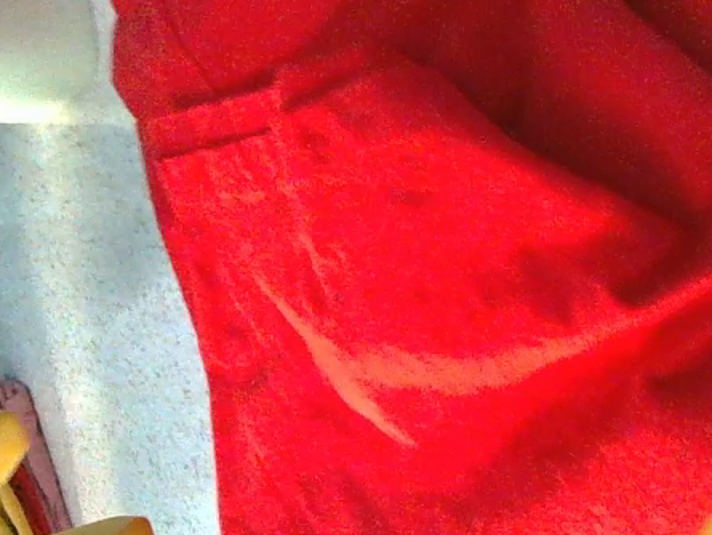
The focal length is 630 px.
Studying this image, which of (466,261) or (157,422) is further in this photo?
(157,422)

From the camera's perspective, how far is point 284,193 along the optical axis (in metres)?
0.210

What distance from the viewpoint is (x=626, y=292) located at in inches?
5.32

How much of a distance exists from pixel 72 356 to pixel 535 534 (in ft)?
1.183

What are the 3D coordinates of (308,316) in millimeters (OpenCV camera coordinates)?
(-15, 16, 204)

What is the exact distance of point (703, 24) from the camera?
12.8 centimetres

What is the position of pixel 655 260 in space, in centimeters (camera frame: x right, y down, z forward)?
(6.6, -0.2, 13.3)

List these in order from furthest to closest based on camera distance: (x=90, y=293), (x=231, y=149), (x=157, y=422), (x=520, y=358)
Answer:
(x=90, y=293), (x=157, y=422), (x=231, y=149), (x=520, y=358)

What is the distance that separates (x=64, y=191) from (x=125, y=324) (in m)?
0.095

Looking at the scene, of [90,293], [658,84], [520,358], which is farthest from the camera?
[90,293]

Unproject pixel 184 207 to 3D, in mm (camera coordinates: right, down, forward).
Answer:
(-68, -23, 260)

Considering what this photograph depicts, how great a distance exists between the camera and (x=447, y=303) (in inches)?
6.66

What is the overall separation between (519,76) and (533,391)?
0.265 ft

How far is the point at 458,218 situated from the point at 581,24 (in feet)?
0.177

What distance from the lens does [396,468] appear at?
202 mm

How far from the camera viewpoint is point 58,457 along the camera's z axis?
49.4cm

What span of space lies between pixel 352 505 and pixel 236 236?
0.106 meters

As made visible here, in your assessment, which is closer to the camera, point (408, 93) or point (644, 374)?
point (644, 374)

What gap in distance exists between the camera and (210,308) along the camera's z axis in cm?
26.8

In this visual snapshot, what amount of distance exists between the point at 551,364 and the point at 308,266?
0.086 meters

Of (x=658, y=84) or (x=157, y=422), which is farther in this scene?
(x=157, y=422)

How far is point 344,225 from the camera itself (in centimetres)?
19.0

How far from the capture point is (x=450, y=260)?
16.8 cm
